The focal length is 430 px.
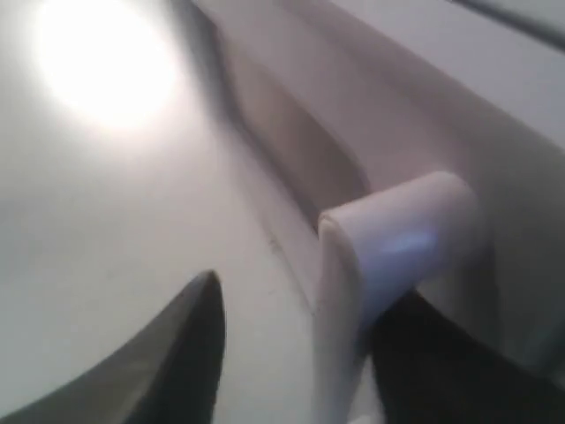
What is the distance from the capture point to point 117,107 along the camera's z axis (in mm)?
492

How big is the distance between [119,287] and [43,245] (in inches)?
3.28

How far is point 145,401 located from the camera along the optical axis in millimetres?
61

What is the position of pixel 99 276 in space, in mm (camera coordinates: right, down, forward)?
(-142, 66, 342)

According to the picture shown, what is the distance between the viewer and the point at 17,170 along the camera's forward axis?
16.68 inches

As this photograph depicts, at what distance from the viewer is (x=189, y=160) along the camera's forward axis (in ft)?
1.426

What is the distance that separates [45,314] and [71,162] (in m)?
0.168

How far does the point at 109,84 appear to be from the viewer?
52.2 cm

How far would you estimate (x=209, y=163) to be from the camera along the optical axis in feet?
1.408

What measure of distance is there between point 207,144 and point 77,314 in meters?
0.201

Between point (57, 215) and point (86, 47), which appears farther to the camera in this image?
point (86, 47)

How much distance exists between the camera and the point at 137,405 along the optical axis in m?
0.060

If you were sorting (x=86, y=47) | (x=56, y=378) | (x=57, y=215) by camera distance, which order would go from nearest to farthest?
(x=56, y=378) → (x=57, y=215) → (x=86, y=47)

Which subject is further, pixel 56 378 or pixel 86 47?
pixel 86 47

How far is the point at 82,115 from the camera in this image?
1.587 ft

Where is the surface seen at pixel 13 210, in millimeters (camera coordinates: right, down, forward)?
(-237, 16, 389)

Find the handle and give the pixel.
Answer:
[388,247]

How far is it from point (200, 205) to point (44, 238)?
131 millimetres
